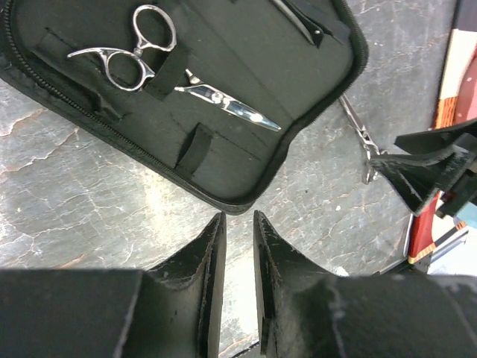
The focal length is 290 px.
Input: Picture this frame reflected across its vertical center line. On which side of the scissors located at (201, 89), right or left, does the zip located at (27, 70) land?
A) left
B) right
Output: B
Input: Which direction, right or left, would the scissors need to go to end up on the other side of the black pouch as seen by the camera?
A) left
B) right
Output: B
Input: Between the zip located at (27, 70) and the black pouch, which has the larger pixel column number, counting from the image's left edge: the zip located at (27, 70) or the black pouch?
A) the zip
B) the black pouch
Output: B
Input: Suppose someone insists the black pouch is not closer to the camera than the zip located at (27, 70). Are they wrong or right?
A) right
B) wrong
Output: A
